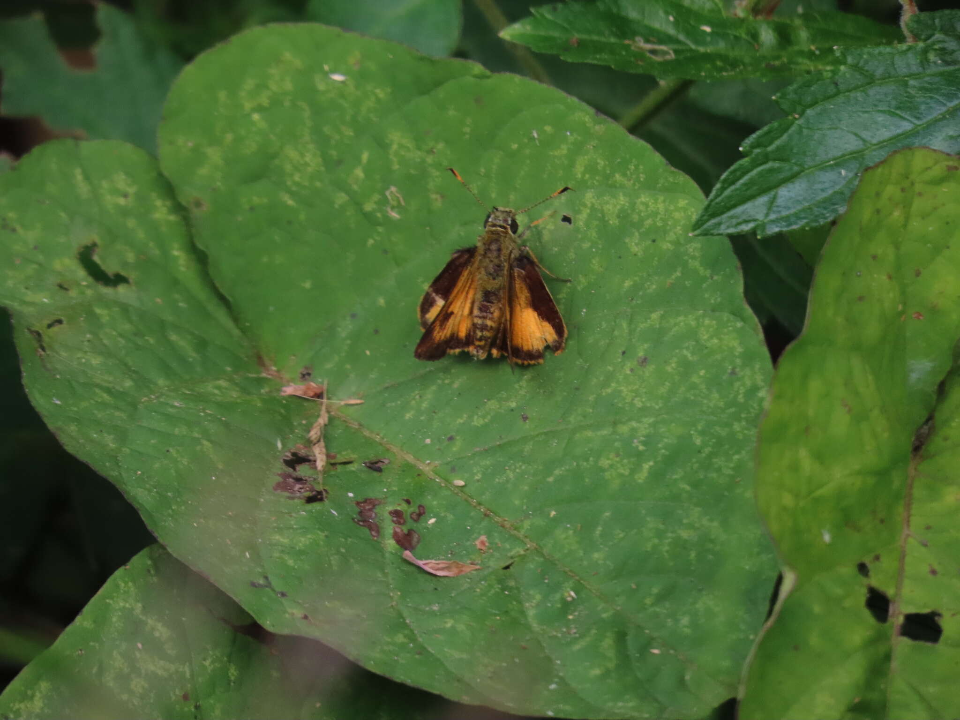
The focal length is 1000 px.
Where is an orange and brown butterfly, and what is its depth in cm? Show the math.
Location: (492, 296)
Edges: (475, 356), (519, 210)
Size in pixels = sqrt((519 - 475)^2 + (356 - 210)^2) = 152 px
True size: about 1.7 cm
Depth = focal length * true size / size in pixels = 1000 * 1.7 / 152 = 11.2 cm
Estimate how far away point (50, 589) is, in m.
0.136
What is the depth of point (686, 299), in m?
0.101
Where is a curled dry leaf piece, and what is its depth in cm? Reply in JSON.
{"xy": [441, 566], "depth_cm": 9.7}
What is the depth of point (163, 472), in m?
0.101
